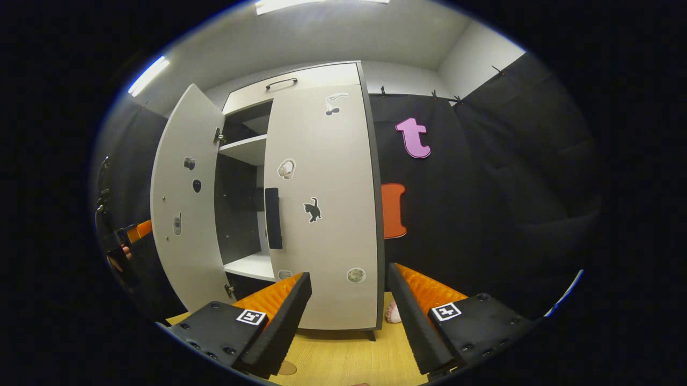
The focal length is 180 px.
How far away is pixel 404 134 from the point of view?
879 millimetres

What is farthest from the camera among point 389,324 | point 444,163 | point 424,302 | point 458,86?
point 458,86

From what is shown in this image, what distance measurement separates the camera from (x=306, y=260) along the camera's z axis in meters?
0.370

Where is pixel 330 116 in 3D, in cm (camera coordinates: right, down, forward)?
(-3.6, -23.5, 39.6)

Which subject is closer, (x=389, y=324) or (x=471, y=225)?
(x=389, y=324)

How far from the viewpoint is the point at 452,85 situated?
1.211 meters

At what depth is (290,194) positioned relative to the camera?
38.4 cm

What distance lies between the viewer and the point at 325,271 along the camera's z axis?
0.365 metres

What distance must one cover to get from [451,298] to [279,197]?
0.387m

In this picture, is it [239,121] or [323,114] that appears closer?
[323,114]

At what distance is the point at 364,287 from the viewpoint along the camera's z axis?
0.356 metres

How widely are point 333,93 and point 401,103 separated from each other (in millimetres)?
723

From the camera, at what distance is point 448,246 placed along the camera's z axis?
2.699 ft

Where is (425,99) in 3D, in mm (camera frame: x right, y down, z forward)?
(551, -755, 895)

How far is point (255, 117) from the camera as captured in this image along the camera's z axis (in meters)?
0.549

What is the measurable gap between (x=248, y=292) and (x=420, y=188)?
1015 mm

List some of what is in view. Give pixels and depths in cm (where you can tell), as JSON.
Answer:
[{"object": "white cabinet", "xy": [316, 80], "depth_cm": 43.6}, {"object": "wooden table", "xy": [343, 354]}]

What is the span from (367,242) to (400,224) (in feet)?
1.821
